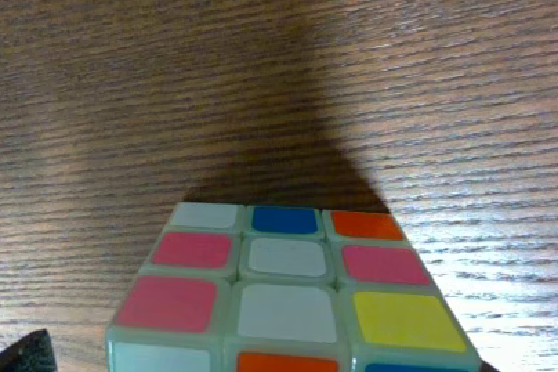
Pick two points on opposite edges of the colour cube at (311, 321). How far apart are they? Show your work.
True span ≈ 5.4 cm
Endpoints: (112, 321), (456, 321)
Apparent span = 456 - 112 = 344 px
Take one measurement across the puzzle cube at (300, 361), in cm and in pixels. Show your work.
True span ≈ 1.8 cm
Endpoints: (223, 359), (348, 363)
Apparent span = sqrt((348 - 223)^2 + (363 - 359)^2) = 125 px
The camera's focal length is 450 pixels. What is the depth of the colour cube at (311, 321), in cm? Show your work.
Depth = focal length * true span / apparent span = 450 * 5.4 / 344 = 7.1 cm
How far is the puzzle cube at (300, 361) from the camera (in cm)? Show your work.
Depth = focal length * true span / apparent span = 450 * 1.8 / 125 = 6.5 cm
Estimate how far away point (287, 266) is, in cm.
8.6
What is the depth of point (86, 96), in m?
0.116
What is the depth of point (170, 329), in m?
0.068
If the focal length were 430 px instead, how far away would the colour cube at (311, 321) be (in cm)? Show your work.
Depth = focal length * true span / apparent span = 430 * 5.4 / 344 = 6.8 cm
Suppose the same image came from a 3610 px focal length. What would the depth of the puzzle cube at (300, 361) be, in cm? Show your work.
Depth = focal length * true span / apparent span = 3610 * 1.8 / 125 = 52.0 cm
